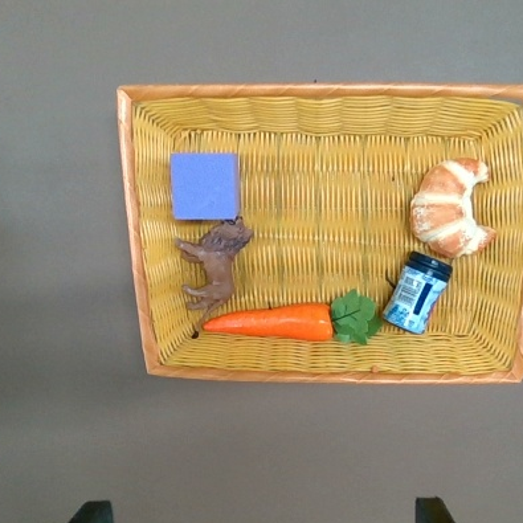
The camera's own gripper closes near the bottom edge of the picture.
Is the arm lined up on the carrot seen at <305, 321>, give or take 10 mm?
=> no
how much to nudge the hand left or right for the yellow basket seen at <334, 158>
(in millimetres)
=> right by 49 mm
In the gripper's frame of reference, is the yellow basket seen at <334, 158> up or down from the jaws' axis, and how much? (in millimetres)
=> up by 184 mm
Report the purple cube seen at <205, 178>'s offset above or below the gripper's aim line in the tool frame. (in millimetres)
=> up by 154 mm
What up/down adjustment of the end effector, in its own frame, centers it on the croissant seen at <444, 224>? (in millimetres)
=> up by 113 mm
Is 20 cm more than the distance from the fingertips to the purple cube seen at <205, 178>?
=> no
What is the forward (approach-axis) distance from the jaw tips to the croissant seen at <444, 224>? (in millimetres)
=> 351 mm
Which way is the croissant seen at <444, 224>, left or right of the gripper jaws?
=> right
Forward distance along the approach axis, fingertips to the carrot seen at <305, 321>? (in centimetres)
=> 38.3 cm
